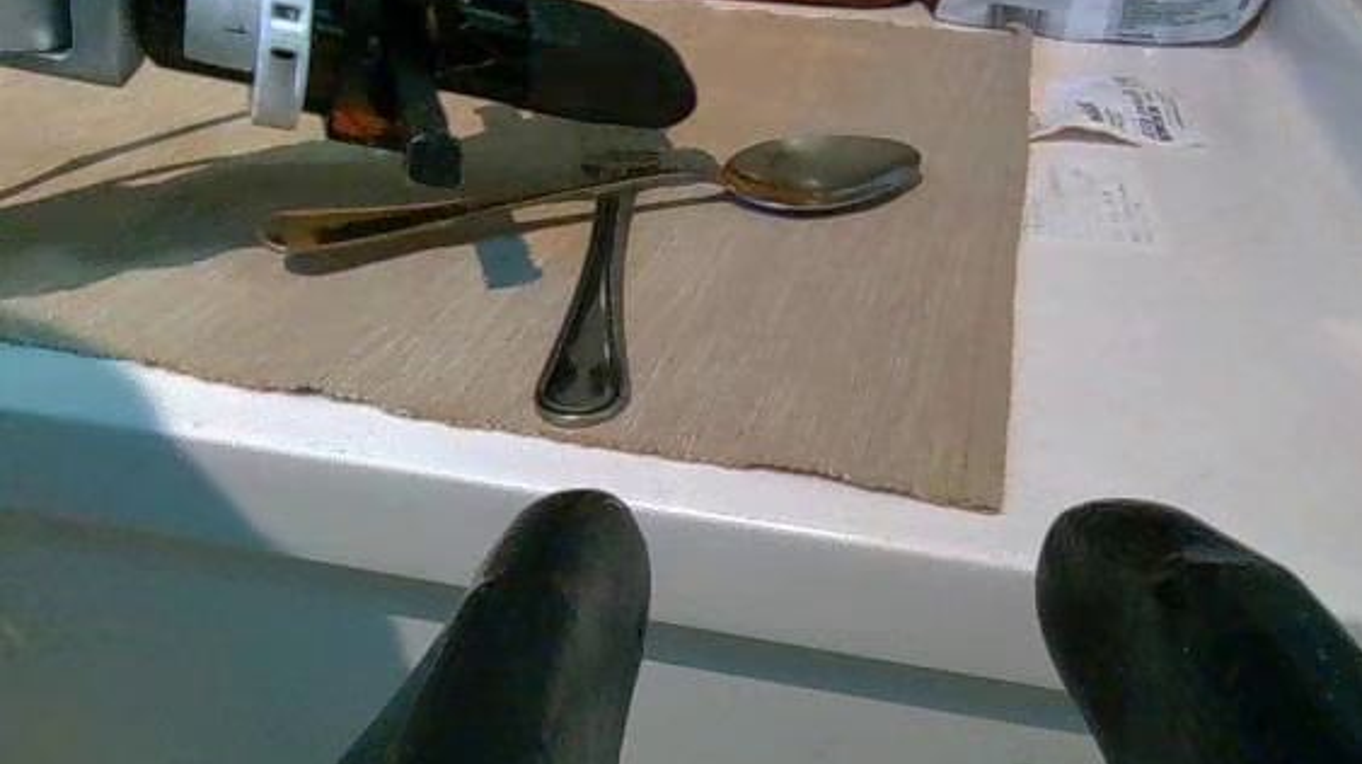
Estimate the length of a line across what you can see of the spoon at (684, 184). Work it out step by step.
Real size ≈ 19.8 cm
Endpoints: (266, 221), (919, 164)
Size in the image = √((919 - 266)² + (221 - 164)²) = 655 px
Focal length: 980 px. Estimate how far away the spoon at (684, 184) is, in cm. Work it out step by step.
Distance = focal length · real size / size in the image = 980 · 19.8 / 655 = 29.6 cm
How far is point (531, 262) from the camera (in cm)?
27.3
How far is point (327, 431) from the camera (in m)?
0.216
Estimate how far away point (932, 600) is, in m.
0.201
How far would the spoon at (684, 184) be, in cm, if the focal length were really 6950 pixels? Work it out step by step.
Distance = focal length · real size / size in the image = 6950 · 19.8 / 655 = 210.1 cm
